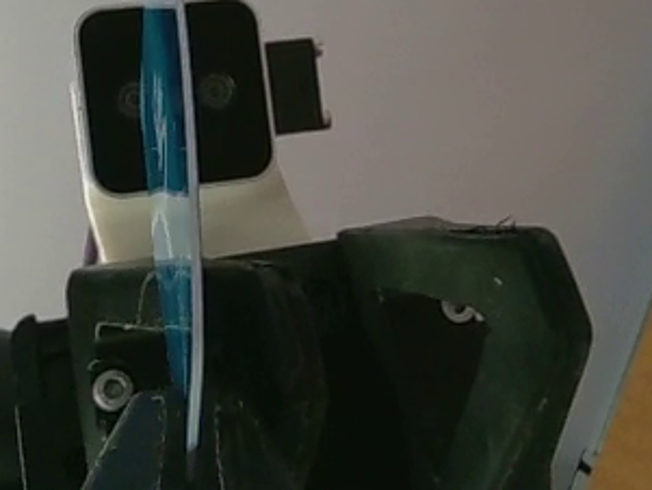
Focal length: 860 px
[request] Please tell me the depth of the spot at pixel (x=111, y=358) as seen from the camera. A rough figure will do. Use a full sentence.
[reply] Looking through the camera, the spot at pixel (x=111, y=358) is about 15 centimeters away.
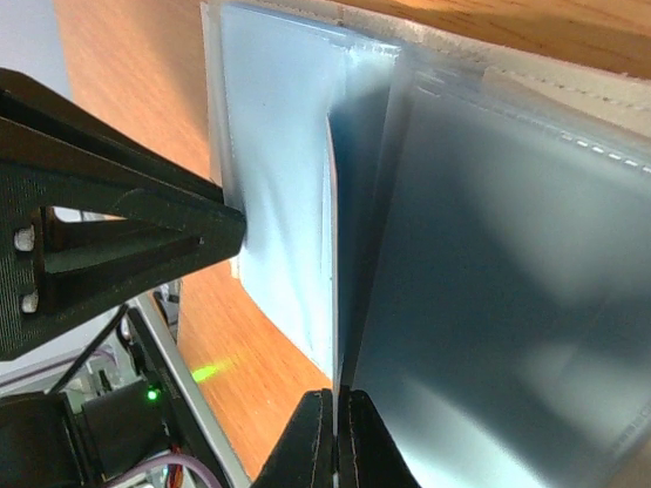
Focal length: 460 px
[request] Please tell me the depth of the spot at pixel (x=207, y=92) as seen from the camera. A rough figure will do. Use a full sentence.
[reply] Looking through the camera, the spot at pixel (x=207, y=92) is about 17 centimeters away.
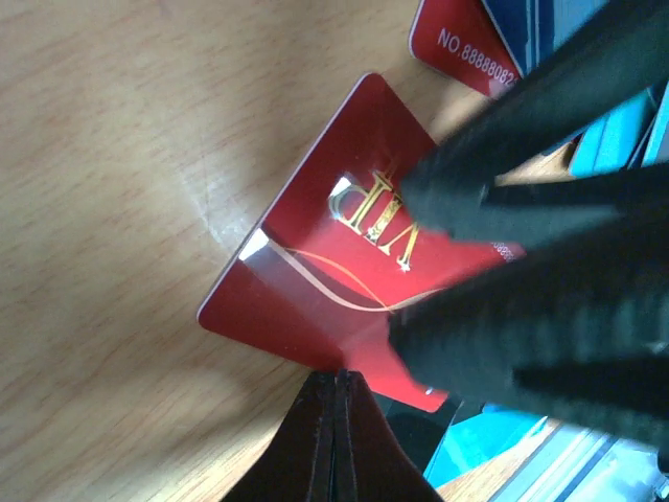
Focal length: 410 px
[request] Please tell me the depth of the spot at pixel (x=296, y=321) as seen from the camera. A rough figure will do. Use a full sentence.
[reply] Looking through the camera, the spot at pixel (x=296, y=321) is about 8 centimeters away.
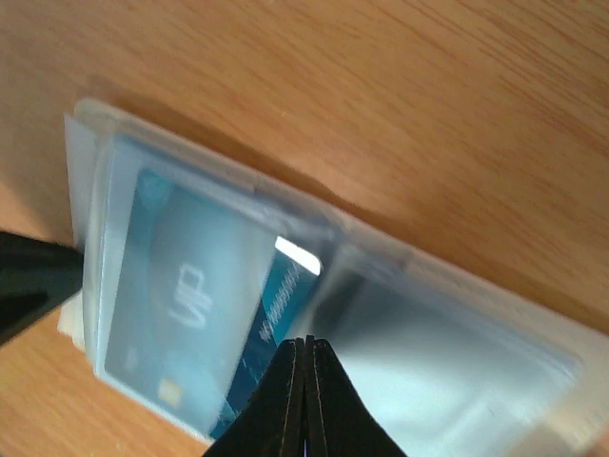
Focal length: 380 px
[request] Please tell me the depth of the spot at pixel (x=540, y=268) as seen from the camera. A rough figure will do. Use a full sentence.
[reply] Looking through the camera, the spot at pixel (x=540, y=268) is about 8 centimeters away.
